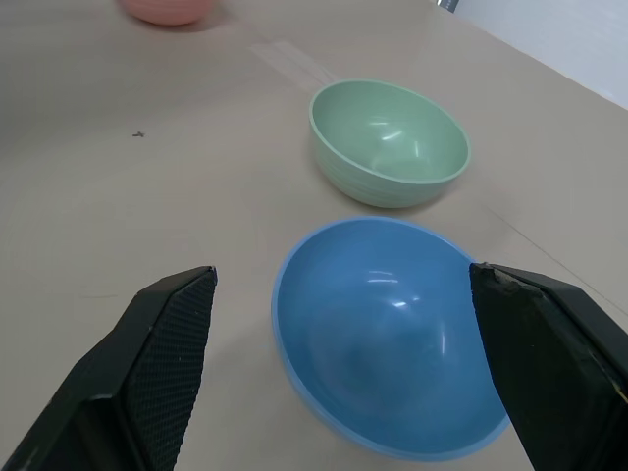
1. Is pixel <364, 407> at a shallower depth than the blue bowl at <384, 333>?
yes
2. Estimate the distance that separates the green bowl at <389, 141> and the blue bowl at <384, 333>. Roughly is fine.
about 8 in
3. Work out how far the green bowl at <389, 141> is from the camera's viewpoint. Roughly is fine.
about 14 in
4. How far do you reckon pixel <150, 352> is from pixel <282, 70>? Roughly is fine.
about 16 in
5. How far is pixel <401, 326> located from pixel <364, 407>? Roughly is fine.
about 2 in
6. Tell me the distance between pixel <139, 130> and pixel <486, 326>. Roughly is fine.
about 12 in
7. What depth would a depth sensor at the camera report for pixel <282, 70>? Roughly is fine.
about 17 in
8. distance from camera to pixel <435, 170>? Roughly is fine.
about 13 in
